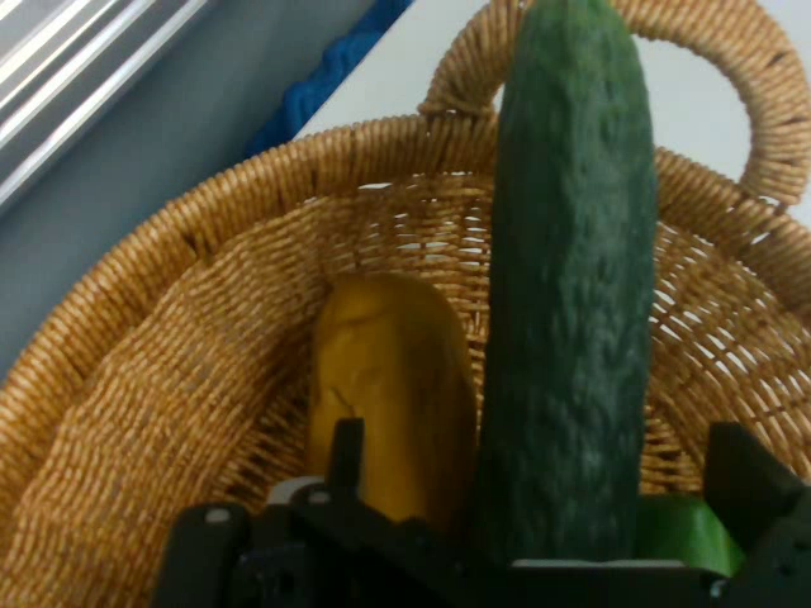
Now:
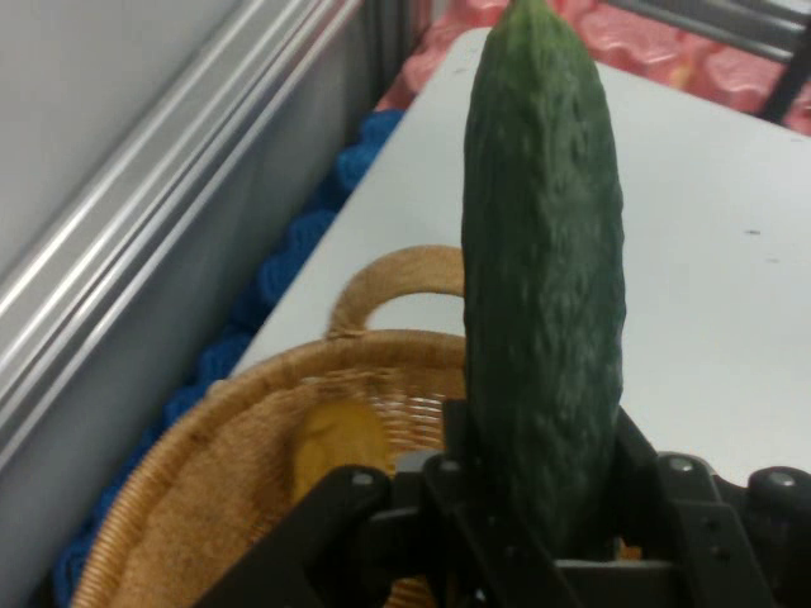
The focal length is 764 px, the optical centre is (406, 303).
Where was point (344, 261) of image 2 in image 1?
[428, 51]
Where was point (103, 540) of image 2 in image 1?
[15, 383]
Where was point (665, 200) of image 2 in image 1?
out of view
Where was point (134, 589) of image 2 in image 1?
[68, 473]
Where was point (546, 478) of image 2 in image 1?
moved
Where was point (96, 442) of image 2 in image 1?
[61, 281]
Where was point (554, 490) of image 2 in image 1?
moved
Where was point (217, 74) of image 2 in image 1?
out of view
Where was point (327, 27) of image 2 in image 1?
out of view
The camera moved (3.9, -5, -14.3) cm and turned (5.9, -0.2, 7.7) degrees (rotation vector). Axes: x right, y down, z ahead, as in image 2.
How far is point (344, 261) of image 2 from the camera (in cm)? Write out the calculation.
In image 1: (428, 51)
Lens distortion: small
Corrected for the turn = (428, 51) rotated by (-5.9, 0.2, -7.7) degrees = (402, 135)
Parallax in y = 135 − 261 = -126 px
Pixels from centre = 135 − 303 = -168 px
Depth = (focal length × move down − pixels from centre × move ahead) ÷ parallax = (764 × (-5) − (-168) × (-14.3)) ÷ (-126) = (-3820 − 2402.4) ÷ (-126) = -6222.4 ÷ (-126) = 49.4 cm
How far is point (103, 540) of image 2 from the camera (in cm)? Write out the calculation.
In image 1: (15, 383)
Lens distortion: small
Corrected for the turn = (15, 383) rotated by (-5.9, 0.2, -7.7) degrees = (30, 516)
Parallax in x = 30 − 103 = -73 px
Pixels from centre = 30 − 406 = -376 px
Depth = (focal length × move right − pixels from centre × move ahead) ÷ parallax = (764 × 3.9 − (-376) × (-14.3)) ÷ (-73) = (2979.6 − 5376.8) ÷ (-73) = -2397.2 ÷ (-73) = 32.8 cm
